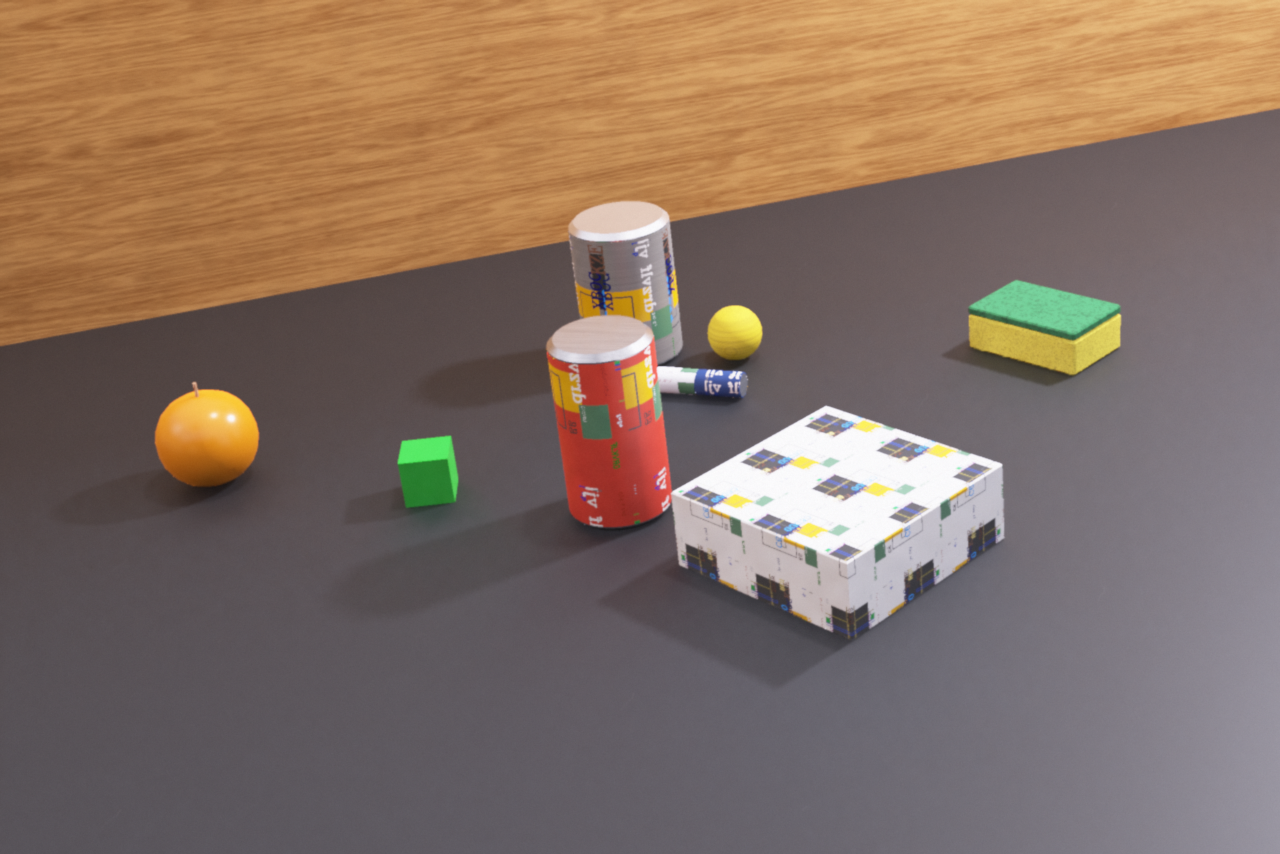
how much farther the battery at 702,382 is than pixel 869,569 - 0.3 meters
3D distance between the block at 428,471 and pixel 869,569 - 0.3 meters
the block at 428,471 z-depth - 1.2 meters
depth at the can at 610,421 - 1.1 meters
